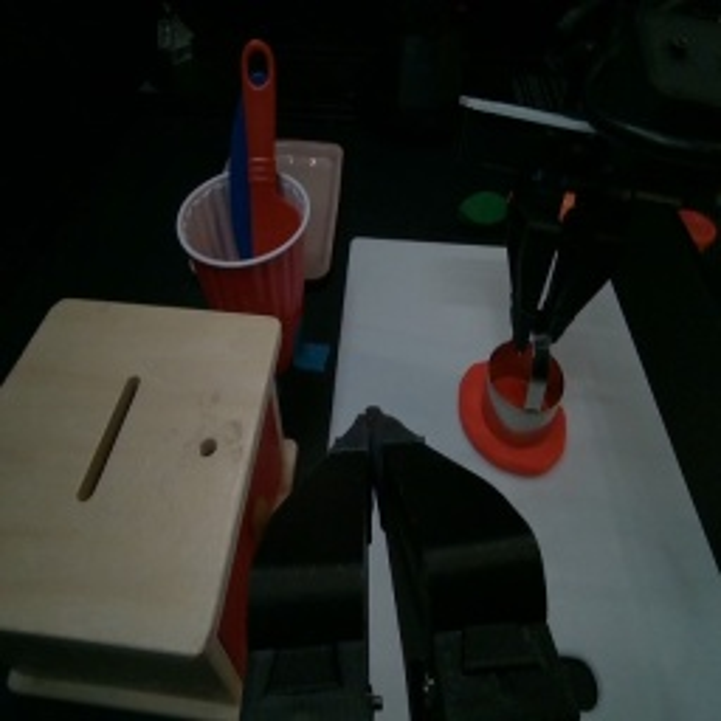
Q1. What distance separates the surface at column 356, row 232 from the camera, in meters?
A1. 0.474 m.

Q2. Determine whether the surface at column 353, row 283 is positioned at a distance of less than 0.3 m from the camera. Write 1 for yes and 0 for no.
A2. 0

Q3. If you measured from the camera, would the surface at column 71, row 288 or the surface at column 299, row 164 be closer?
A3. The surface at column 71, row 288.

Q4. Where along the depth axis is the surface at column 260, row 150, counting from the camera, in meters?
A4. 0.326 m.

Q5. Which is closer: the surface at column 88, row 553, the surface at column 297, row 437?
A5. The surface at column 88, row 553.

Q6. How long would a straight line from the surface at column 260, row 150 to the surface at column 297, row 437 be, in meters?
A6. 0.166 m.

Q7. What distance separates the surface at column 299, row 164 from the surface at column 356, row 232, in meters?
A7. 0.122 m.

